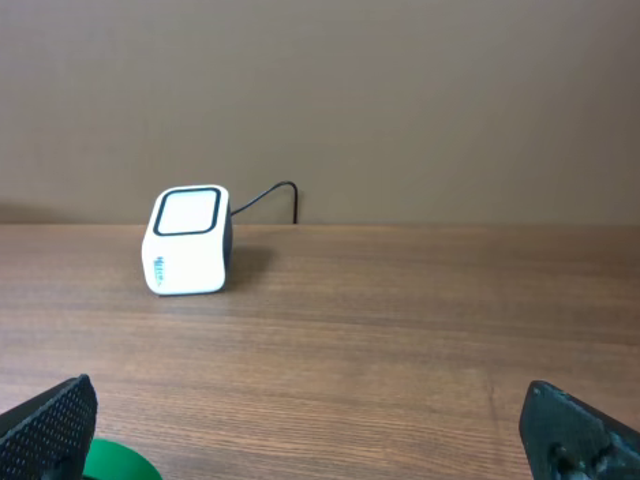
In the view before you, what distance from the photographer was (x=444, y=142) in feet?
1.870

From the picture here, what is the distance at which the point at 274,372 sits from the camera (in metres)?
0.372

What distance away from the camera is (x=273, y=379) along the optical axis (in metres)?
0.364

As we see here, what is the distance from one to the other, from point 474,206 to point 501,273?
0.138 metres

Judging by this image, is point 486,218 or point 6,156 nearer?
point 486,218

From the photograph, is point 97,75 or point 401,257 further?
point 97,75

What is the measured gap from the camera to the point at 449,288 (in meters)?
0.474

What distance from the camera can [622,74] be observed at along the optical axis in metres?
0.506

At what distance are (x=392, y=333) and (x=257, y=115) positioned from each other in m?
0.342

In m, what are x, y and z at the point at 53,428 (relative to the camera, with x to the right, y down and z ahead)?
(-0.048, 0.034, 0.078)

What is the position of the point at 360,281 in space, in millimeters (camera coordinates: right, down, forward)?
(45, 46, 495)

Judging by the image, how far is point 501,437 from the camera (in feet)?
0.996

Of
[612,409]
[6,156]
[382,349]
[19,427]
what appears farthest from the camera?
[6,156]

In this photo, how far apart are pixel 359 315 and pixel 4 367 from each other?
1.091ft

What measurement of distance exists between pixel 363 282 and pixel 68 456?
423mm

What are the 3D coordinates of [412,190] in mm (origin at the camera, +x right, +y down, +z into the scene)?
(126, -68, 606)

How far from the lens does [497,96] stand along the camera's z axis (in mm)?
535

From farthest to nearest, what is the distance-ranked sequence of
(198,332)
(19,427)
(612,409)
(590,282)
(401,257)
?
1. (401,257)
2. (590,282)
3. (198,332)
4. (612,409)
5. (19,427)

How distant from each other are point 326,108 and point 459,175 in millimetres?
194

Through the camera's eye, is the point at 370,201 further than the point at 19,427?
Yes

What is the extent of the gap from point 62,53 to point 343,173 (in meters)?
0.414

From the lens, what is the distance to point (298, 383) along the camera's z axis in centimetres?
35.9

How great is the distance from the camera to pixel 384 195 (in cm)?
61.4
